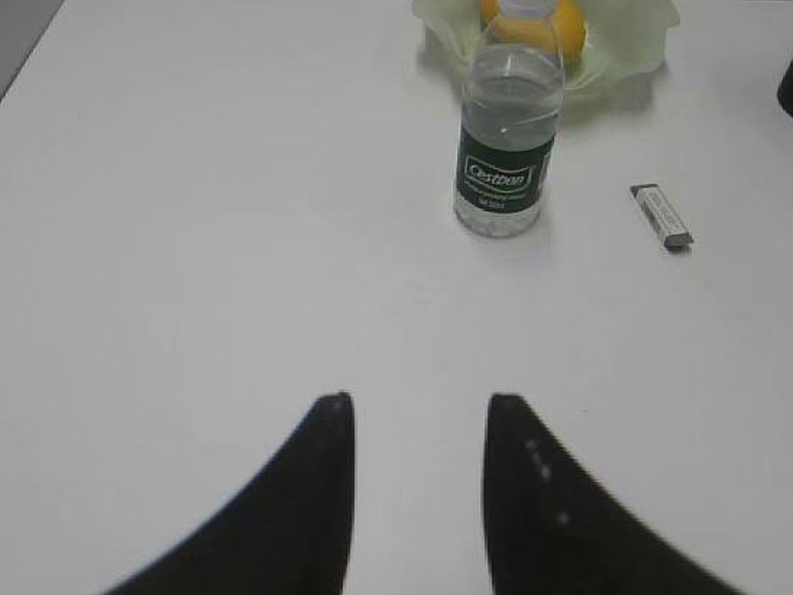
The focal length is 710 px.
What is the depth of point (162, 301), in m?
0.43
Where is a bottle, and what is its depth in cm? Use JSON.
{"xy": [515, 81], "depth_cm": 39.3}
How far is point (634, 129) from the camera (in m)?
0.56
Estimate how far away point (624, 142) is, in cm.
54.8
